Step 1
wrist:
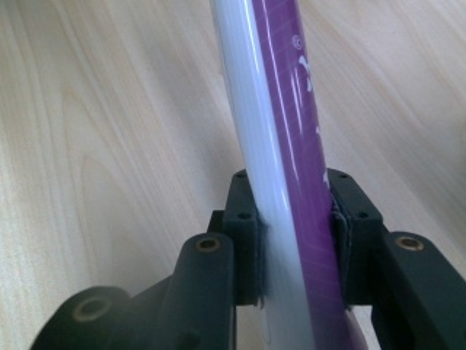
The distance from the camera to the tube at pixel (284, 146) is 0.08 meters.
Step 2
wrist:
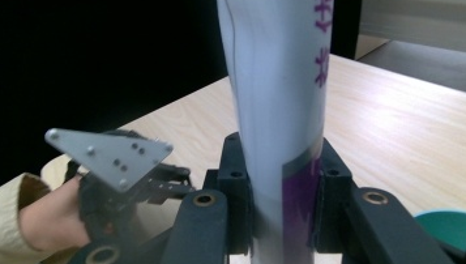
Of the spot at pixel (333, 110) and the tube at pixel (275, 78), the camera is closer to the tube at pixel (275, 78).
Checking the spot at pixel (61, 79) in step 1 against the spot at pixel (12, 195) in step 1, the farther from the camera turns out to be the spot at pixel (61, 79) in step 1.
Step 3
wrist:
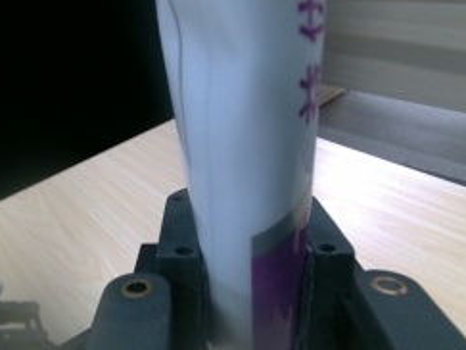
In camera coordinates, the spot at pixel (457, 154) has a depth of 1.56 meters.
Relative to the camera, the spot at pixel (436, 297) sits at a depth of 0.34 meters.
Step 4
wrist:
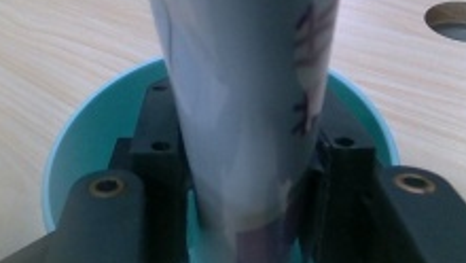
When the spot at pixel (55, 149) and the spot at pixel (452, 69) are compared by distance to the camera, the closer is the spot at pixel (55, 149).
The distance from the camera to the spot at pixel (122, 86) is 0.13 meters.
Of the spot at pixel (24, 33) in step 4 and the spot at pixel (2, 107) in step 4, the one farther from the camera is the spot at pixel (24, 33) in step 4.
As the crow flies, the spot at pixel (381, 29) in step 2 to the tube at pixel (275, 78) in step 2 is 1.86 meters.
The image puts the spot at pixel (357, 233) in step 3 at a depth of 0.42 meters.
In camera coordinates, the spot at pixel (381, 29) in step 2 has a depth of 1.61 meters.
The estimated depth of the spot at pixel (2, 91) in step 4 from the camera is 0.30 meters.
